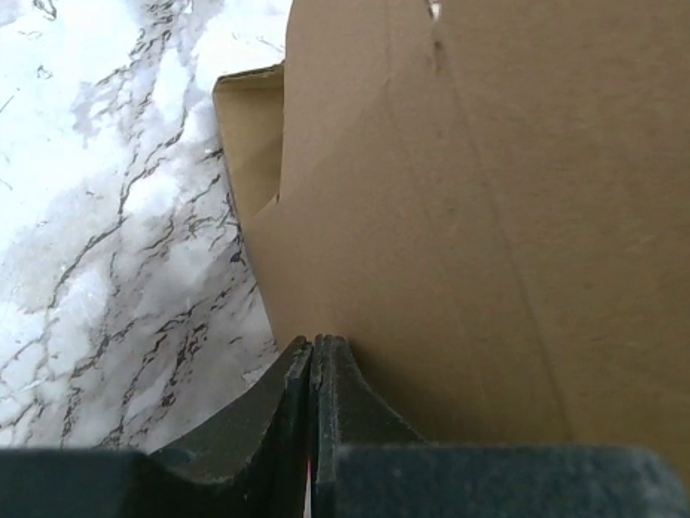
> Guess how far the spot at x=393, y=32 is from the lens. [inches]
Depth: 4.3 inches.
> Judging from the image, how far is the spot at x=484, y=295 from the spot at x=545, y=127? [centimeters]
2.9 centimeters
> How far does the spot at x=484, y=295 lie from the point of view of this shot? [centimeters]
Maybe 9.7 centimeters.
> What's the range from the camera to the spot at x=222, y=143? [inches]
Its depth is about 8.4 inches.
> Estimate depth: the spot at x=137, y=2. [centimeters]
The camera is 21.5 centimeters from the spot at x=137, y=2.
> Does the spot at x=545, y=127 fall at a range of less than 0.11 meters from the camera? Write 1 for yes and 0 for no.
1
